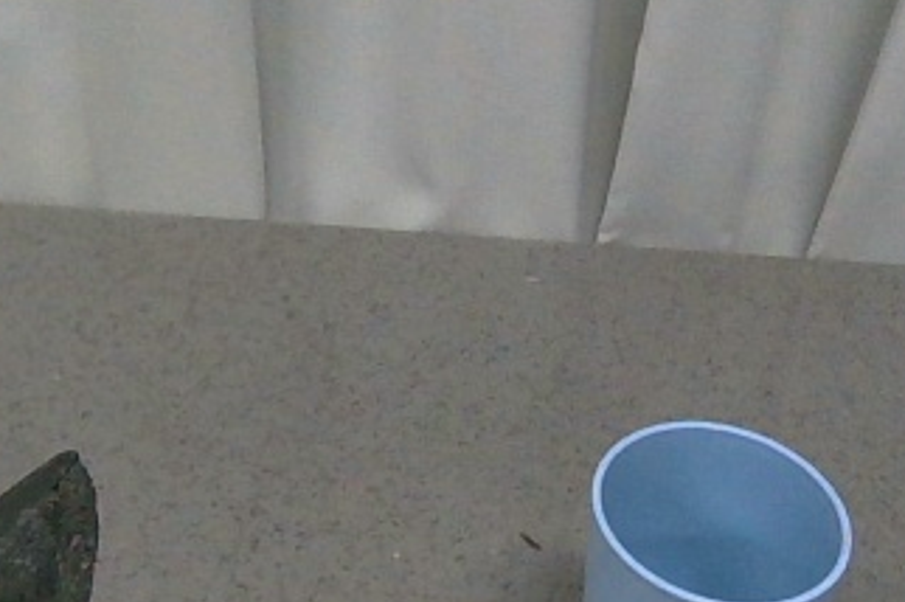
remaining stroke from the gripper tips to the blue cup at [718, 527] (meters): 0.221
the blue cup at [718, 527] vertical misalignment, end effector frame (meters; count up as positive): -0.203
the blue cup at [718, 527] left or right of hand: right
